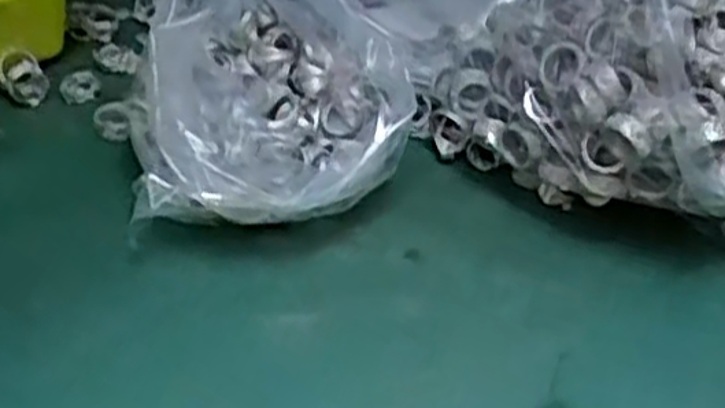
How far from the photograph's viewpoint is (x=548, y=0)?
1.795ft

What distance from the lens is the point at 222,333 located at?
487 millimetres

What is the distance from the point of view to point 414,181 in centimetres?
57.4

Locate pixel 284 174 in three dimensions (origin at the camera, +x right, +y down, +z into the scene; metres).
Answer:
(-0.040, -0.015, 0.517)

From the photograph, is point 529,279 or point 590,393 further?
point 529,279

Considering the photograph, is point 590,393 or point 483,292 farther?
point 483,292

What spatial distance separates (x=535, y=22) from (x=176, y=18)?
19.3cm

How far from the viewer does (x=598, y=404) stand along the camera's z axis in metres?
0.433

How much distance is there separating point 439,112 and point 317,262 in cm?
13.1

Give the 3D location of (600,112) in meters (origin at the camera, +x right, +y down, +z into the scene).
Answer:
(0.120, -0.046, 0.472)

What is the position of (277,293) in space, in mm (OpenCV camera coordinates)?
(-44, 47, 505)

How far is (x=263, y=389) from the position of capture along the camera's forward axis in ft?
1.502

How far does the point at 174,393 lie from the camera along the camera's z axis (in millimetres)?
456

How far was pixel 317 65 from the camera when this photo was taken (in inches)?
22.14

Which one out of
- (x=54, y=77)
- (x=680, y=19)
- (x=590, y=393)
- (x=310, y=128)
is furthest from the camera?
(x=54, y=77)

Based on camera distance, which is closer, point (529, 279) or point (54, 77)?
point (529, 279)

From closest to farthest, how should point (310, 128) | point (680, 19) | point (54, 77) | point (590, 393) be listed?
point (590, 393), point (680, 19), point (310, 128), point (54, 77)

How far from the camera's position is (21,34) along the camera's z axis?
0.646m

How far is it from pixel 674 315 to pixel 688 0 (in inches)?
6.57

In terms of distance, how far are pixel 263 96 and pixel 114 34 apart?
199 mm

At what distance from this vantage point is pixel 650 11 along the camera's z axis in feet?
1.521

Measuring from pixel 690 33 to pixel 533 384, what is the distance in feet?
0.672

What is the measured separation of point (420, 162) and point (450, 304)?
123 mm
